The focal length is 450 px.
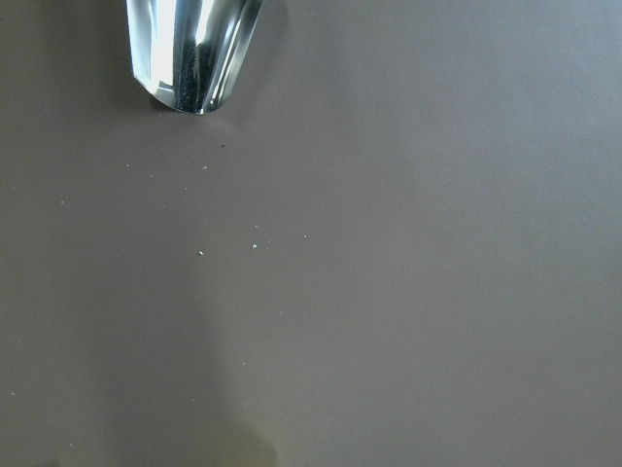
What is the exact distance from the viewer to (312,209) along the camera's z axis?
1.092ft

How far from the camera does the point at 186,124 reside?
32.9 centimetres

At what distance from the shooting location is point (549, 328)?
34.0cm

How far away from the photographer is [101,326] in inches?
12.98

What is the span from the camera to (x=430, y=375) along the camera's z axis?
1.109ft

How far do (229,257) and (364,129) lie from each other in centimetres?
13.7

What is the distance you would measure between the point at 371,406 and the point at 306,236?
136mm

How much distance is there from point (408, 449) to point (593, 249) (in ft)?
0.676

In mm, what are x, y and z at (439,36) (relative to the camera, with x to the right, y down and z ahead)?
(95, -145, 334)

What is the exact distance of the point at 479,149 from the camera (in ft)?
1.102

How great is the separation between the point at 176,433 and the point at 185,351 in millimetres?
61

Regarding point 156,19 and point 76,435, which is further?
point 76,435

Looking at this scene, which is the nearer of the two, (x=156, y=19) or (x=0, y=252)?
(x=156, y=19)

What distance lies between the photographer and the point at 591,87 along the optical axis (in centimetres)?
33.8

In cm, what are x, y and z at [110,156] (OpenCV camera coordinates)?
(-14.7, -5.5, 32.8)

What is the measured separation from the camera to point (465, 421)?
13.37 inches

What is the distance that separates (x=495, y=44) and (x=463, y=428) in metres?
0.290

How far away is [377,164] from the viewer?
0.334m

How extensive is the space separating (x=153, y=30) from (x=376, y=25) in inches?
6.25

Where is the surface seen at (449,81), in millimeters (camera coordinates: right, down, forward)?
(102, -112, 334)
